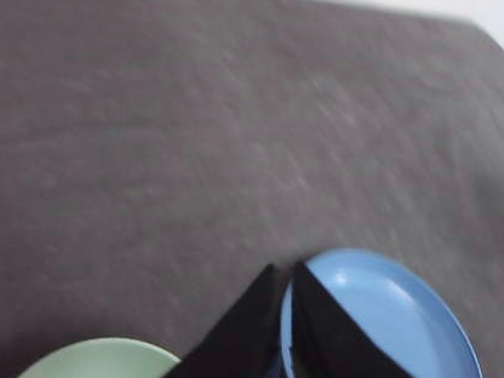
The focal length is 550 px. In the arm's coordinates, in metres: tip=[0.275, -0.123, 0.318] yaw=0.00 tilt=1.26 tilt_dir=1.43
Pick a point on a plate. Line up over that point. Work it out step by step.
Plate: at (399, 334)
Going straight down, the gripper lands: below the image
Offset right in the image ≈ 0.237 m
Offset up in the image ≈ 0.207 m
Image right, in the arm's axes = (cos(yaw), sin(yaw)) = (cos(0.00), sin(0.00)) = (1.000, 0.000)
Image up, in the arm's axes = (-sin(yaw), cos(yaw)) = (0.000, 1.000)
Move = offset right × image right + offset up × image up = 0.237 × (1.000, 0.000) + 0.207 × (0.000, 1.000) = (0.237, 0.207) m
New position = tip + move = (0.275, -0.123) + (0.237, 0.207) = (0.512, 0.084) m
Length of the move = √(0.237² + 0.207²) = 0.315 m
Already lined up (within 0.02 m)? 0.315 ≥ 0.02, so no
